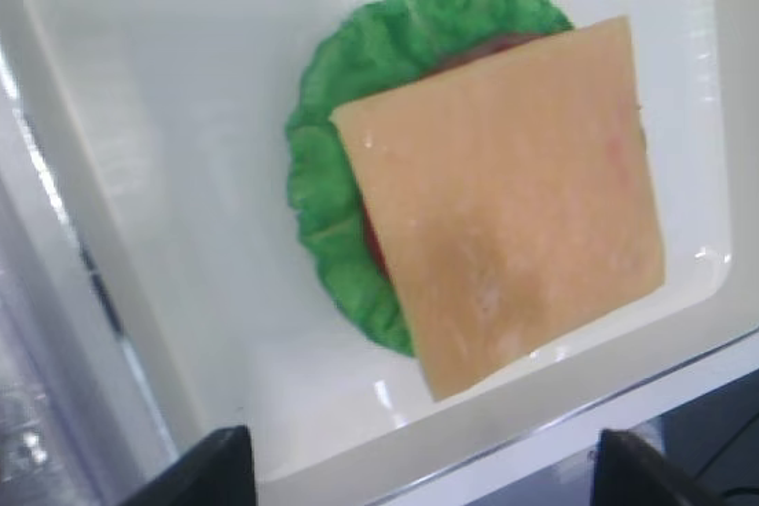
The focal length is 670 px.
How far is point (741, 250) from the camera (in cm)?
29.2
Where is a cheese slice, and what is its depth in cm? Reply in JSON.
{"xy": [499, 168], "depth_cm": 18.3}
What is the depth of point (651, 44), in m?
0.254
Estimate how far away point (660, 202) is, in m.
0.275
